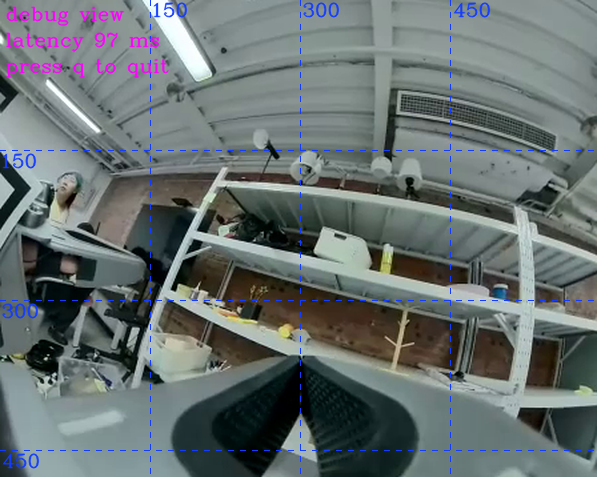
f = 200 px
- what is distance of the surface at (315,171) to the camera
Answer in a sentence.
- The camera sees the surface at (315,171) at a depth of 1.22 meters.
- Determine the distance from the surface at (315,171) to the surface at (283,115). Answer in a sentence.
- Measured point to point, the surface at (315,171) and the surface at (283,115) are 1.05 meters apart.
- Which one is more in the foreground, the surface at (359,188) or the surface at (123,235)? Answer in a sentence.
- Of the surface at (359,188) and the surface at (123,235), the camera is closer to the surface at (359,188).
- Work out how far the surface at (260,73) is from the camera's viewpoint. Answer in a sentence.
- The camera sees the surface at (260,73) at a depth of 1.50 meters.
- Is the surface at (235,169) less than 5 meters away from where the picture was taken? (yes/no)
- yes
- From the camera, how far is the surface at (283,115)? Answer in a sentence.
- The camera depth at the surface at (283,115) is 1.85 meters.
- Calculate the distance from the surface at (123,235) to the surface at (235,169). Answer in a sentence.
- Measured in 3D, the distance from the surface at (123,235) to the surface at (235,169) is 2.19 meters.
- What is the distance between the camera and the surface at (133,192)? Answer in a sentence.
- Relative to the camera, the surface at (133,192) sits at a depth of 3.10 meters.
